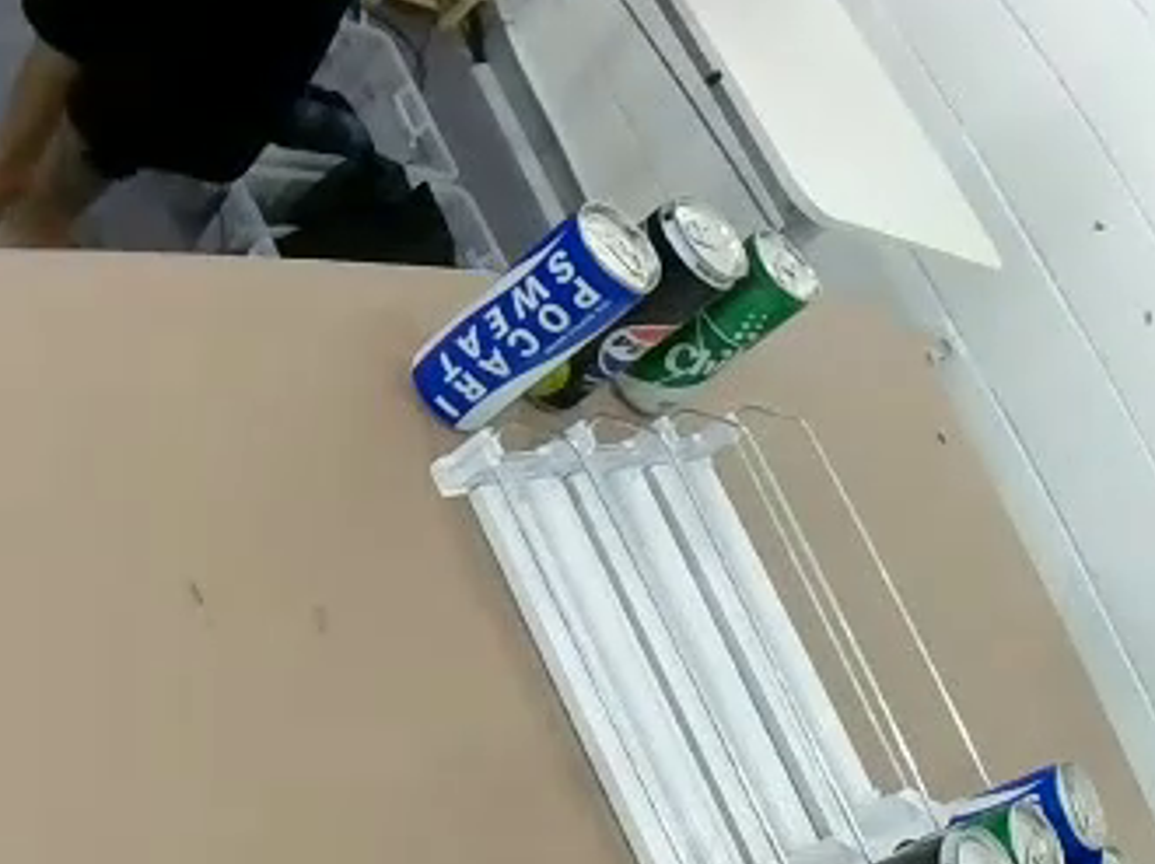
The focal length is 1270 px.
Query: Which of the two gets the smaller horizontal pixel coordinate, the green can located at 775,295 or the blue can located at 596,264?
Result: the blue can
Query: Taking error as where the robot ended minus where it should be, in image x increasing rightward: if it should be at the green can located at 775,295 but ended at the blue can located at 596,264, is the error negative or positive?
Result: negative
